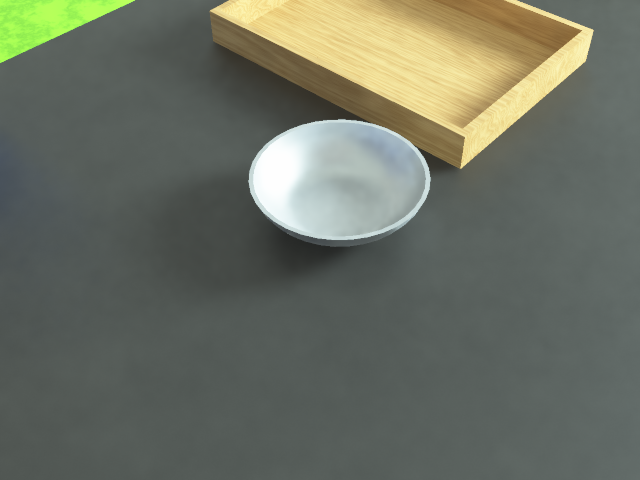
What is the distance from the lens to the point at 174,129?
0.62 metres

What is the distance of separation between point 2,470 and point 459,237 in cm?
30.4

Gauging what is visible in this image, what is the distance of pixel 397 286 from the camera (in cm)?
50.6

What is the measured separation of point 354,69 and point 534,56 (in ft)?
0.49

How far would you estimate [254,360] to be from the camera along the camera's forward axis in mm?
469

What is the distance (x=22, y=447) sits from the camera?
1.415ft

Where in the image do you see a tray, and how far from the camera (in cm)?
(413,61), 67.3 cm

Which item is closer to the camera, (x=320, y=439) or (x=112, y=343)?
(x=320, y=439)

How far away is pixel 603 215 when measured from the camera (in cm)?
54.8

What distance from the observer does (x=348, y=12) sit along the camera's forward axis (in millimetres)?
728

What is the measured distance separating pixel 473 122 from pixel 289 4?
0.25 m

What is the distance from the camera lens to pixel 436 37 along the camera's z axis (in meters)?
0.70

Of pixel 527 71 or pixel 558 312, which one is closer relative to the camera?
pixel 558 312

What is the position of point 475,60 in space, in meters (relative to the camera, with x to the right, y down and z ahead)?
(0.128, -0.148, 0.673)

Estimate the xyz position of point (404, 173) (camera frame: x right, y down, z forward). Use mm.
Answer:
(57, -45, 556)

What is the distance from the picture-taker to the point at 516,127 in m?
0.61

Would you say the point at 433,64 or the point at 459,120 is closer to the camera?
the point at 459,120

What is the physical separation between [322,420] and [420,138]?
0.24 m
